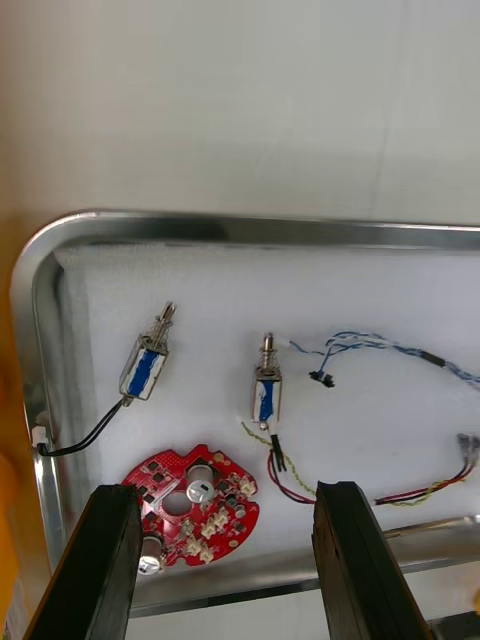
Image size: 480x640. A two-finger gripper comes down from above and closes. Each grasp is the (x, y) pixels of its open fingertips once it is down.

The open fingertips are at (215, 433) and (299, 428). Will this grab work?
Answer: No

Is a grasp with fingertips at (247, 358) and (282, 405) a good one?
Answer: No

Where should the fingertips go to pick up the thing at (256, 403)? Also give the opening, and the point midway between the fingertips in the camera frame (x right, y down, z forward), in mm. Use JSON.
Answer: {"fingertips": [[231, 387], [298, 379]], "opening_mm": 41, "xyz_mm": [20, 43, 230]}

